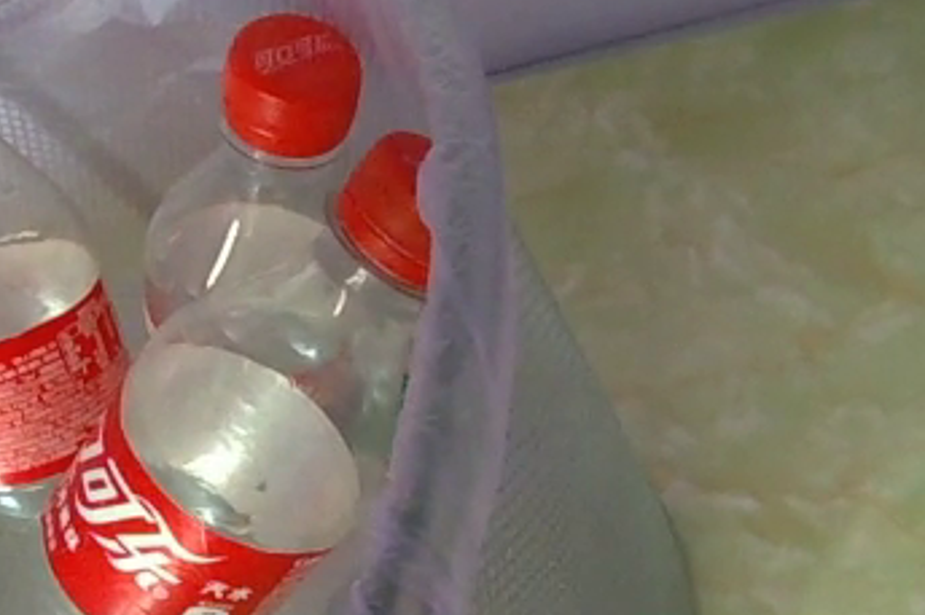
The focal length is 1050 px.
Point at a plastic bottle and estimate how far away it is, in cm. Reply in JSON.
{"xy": [243, 213], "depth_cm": 24.3}
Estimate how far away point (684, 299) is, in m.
0.420
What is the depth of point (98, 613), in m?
0.240
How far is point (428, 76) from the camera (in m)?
0.148
